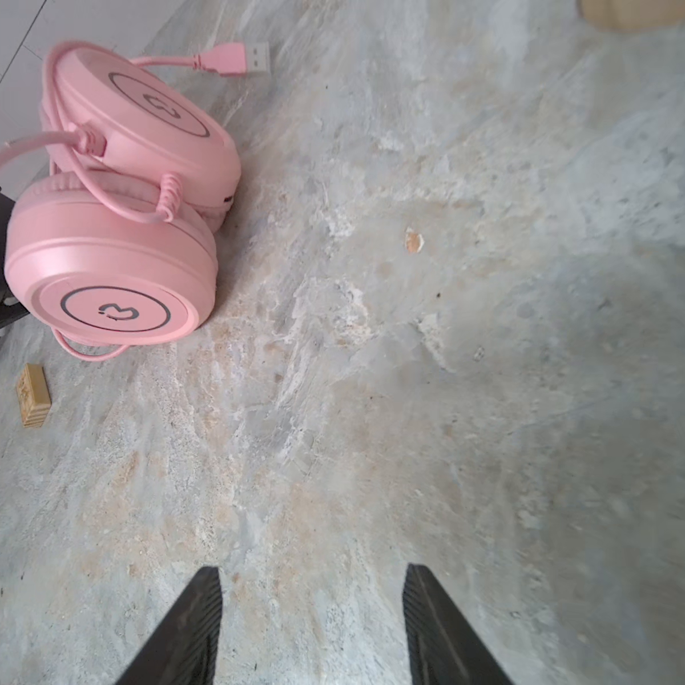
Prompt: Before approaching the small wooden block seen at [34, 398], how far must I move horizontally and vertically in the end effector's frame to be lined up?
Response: 25.3 cm to the left, then 9.7 cm down

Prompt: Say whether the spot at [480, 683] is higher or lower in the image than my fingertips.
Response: lower

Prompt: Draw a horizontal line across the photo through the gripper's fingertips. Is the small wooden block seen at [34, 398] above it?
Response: yes

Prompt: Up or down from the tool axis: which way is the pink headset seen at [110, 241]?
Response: up

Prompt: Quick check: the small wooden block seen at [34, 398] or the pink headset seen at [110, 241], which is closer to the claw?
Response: the pink headset

